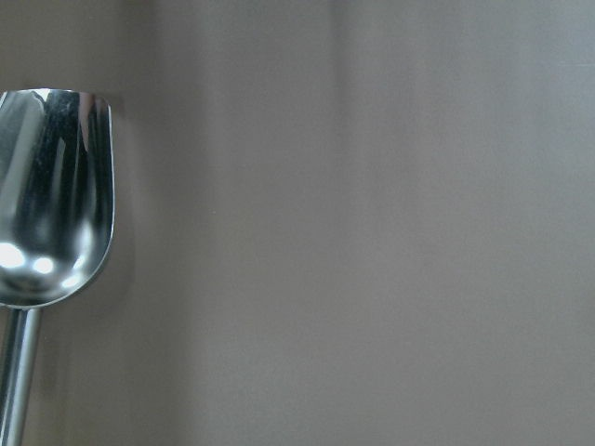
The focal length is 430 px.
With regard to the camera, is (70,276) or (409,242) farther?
(409,242)

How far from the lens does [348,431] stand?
315mm

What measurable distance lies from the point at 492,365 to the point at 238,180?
0.763 ft

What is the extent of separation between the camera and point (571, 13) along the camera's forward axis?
12.47 inches

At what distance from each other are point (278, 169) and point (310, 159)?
0.078 feet

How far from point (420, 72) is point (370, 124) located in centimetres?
5.3

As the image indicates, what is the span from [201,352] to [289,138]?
166 millimetres

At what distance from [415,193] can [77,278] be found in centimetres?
23.5

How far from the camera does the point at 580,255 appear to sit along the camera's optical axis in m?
0.32

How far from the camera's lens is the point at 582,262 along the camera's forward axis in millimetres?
322

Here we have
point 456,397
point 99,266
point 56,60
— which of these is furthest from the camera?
point 456,397

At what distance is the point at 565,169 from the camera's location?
1.049 feet

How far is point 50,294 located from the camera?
264 millimetres

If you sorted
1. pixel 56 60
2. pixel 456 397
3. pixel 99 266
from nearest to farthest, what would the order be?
pixel 99 266 < pixel 56 60 < pixel 456 397

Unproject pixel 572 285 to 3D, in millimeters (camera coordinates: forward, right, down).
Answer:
(323, 206, 48)

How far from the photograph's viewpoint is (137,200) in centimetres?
30.3

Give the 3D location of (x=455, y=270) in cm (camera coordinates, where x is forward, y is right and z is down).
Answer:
(31.7, 11.5, 3.6)

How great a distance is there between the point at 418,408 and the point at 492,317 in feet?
0.28

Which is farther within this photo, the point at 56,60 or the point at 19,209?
the point at 56,60

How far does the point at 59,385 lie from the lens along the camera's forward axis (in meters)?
0.30

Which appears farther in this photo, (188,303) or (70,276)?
(188,303)

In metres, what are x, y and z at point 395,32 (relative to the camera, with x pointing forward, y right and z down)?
(0.310, 0.070, -0.136)

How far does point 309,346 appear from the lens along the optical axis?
312 mm
